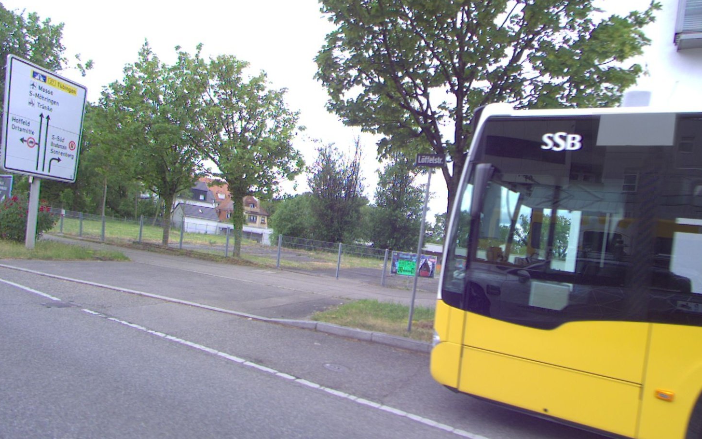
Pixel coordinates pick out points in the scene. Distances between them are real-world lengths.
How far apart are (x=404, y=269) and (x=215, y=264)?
6.62 meters

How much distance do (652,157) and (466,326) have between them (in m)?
2.01

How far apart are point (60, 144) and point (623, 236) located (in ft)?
53.5

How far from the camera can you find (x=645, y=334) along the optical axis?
3526 millimetres

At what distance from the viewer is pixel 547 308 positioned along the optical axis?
154 inches

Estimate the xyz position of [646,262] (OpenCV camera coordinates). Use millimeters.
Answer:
(2285, 315, 3540)

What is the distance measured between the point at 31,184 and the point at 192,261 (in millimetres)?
62139

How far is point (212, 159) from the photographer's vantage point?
19535 millimetres

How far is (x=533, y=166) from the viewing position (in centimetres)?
418

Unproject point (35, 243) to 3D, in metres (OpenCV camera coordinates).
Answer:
(-9.98, 0.76, 15.72)

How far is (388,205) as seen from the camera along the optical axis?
137 feet

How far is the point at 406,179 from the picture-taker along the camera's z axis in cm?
4273

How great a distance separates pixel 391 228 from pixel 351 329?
34091 millimetres

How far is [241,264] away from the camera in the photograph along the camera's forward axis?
17.2 meters

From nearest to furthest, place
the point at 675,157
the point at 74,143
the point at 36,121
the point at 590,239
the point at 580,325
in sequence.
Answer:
1. the point at 675,157
2. the point at 580,325
3. the point at 590,239
4. the point at 36,121
5. the point at 74,143

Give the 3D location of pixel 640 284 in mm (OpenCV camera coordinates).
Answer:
(2214, 476, 3498)

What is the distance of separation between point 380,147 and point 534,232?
341 cm

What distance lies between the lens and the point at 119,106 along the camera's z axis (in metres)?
19.3

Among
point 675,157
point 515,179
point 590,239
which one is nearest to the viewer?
point 675,157

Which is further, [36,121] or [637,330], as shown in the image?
[36,121]

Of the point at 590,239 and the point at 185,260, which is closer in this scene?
the point at 590,239

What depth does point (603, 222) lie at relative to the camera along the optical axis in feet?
14.6

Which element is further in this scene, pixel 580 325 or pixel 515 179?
pixel 515 179
